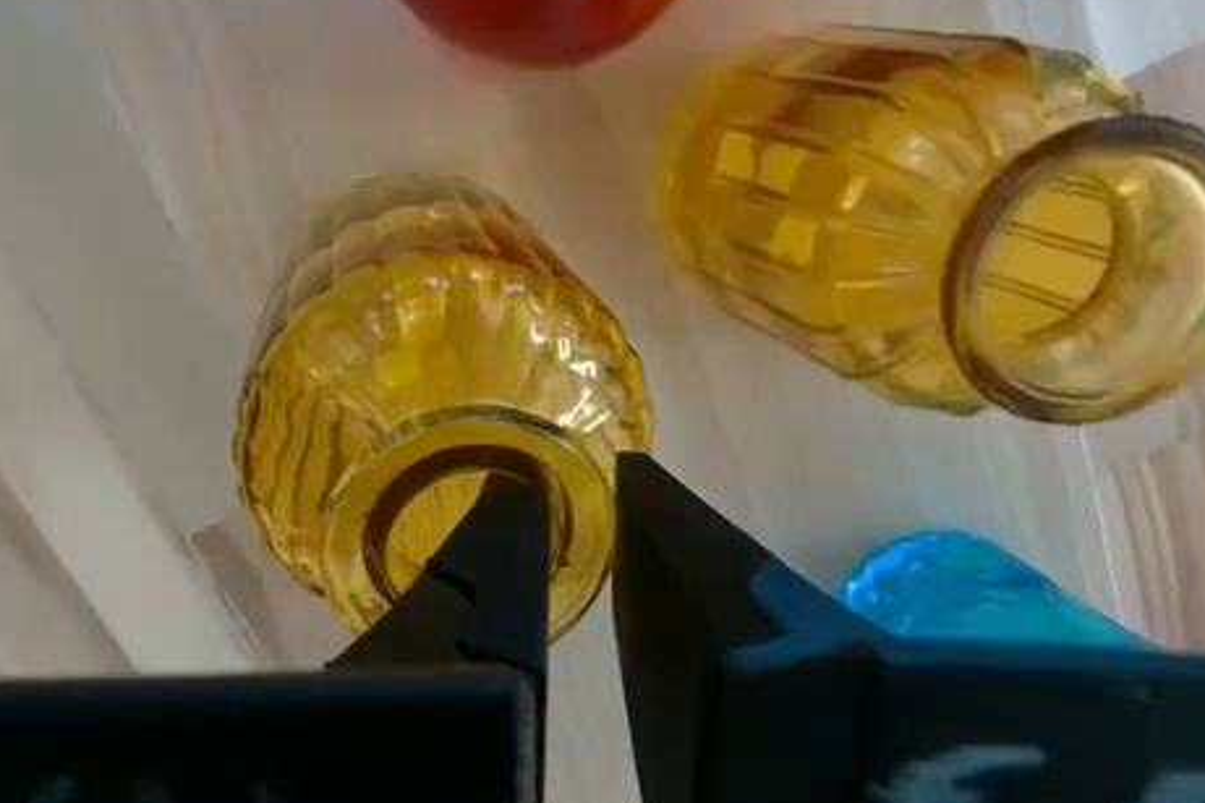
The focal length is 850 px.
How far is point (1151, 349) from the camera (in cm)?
9.8
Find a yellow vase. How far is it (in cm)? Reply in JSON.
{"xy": [984, 234], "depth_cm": 9.5}
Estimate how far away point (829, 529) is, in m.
0.229
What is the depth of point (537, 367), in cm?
11.1
